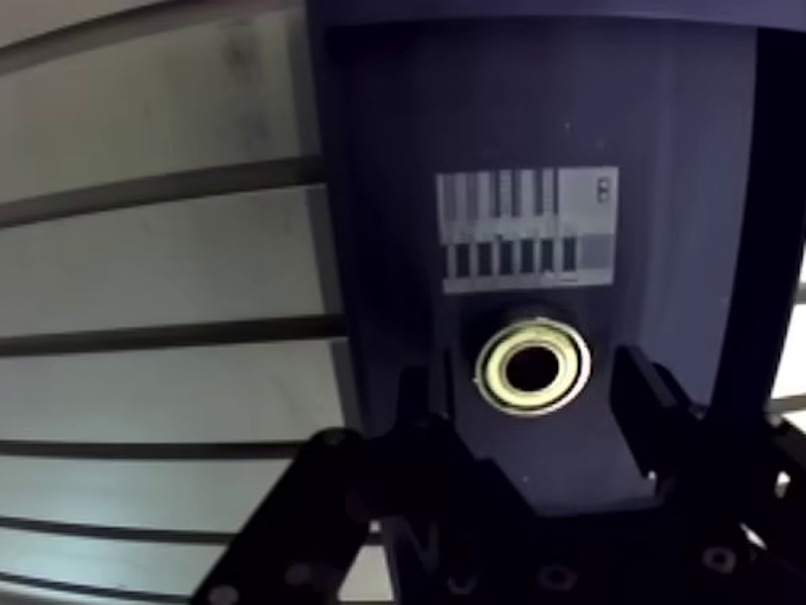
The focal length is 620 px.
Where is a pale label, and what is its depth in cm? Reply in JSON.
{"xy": [528, 227], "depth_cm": 16.8}
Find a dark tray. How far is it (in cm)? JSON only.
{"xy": [682, 193], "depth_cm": 16.3}
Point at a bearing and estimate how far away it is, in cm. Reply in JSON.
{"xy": [533, 362], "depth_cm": 18.0}
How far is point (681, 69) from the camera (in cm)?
14.7
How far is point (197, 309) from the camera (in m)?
0.186
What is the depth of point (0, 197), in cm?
16.5
